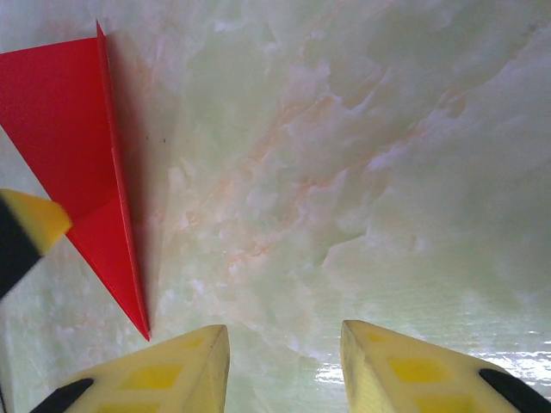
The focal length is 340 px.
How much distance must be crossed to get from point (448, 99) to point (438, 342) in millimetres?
93

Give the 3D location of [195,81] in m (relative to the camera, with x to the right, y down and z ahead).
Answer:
(-0.046, -0.070, 0.187)

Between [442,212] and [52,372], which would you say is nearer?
[442,212]

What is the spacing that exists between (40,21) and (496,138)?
1.108 ft

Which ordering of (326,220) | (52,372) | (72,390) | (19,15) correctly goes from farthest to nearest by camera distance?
1. (52,372)
2. (19,15)
3. (326,220)
4. (72,390)

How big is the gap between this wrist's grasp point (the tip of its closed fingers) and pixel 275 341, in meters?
0.09

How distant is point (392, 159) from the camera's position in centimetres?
13.3

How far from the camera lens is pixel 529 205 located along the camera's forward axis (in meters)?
0.11

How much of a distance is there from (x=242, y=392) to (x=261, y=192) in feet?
0.39

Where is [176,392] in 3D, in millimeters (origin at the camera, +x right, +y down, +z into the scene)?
(-18, 33, 59)

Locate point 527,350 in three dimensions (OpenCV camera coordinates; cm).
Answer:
(8.7, 5.0, 11.6)

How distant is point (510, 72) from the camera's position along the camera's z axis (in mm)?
110

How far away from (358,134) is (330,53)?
3.7 centimetres

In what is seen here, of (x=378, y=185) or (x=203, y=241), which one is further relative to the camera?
(x=203, y=241)

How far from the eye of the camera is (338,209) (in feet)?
0.49

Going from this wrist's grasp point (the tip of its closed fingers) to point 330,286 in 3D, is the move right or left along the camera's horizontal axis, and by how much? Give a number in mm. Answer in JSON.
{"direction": "right", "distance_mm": 22}

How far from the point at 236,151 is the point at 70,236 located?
13.5 centimetres

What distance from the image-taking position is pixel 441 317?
130mm

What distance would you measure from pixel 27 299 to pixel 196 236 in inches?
11.09

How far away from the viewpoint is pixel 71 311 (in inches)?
11.86

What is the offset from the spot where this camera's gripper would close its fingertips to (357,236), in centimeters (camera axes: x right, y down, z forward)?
(3.3, -2.4, 5.2)

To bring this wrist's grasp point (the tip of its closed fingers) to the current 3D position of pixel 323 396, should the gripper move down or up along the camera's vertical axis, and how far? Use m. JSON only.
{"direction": "down", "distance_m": 0.057}

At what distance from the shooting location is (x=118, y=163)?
22.0cm

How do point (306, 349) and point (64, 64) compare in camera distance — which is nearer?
point (306, 349)

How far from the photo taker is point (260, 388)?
18.6 centimetres

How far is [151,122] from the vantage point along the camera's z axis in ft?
0.69

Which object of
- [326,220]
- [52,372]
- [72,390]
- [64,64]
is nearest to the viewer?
[72,390]
